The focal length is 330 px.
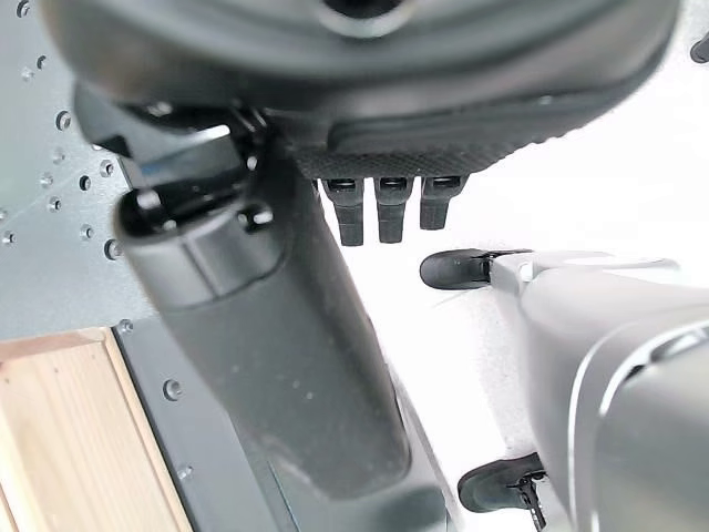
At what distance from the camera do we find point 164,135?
0.053 metres

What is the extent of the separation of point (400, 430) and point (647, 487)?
9.6cm

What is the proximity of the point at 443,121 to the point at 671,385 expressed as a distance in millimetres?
134

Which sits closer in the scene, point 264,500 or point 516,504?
point 264,500

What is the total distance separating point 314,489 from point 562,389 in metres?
0.137

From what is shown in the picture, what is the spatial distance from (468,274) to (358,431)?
540 millimetres

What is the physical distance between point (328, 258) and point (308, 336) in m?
0.017

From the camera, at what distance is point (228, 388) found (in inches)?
2.65

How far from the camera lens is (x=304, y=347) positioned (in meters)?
0.068

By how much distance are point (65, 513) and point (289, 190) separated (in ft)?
0.732

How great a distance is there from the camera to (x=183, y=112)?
53mm

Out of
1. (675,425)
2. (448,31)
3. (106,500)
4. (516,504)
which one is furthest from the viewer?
(516,504)

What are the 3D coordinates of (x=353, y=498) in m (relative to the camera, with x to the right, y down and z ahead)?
(0.001, 0.068, 0.101)

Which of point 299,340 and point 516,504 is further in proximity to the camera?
point 516,504

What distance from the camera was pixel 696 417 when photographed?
0.105 metres

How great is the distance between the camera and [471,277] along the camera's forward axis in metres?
0.588

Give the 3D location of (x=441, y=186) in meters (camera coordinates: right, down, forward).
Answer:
(0.033, -0.032, 0.120)

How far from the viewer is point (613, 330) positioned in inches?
6.02

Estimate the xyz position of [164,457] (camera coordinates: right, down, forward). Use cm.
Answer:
(-12.0, 11.7, 21.2)

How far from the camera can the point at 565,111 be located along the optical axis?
6.2cm

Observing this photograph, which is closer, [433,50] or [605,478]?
[433,50]

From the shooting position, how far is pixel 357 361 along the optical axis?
0.275 feet

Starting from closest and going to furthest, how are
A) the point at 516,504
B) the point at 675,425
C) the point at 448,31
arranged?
the point at 448,31 < the point at 675,425 < the point at 516,504
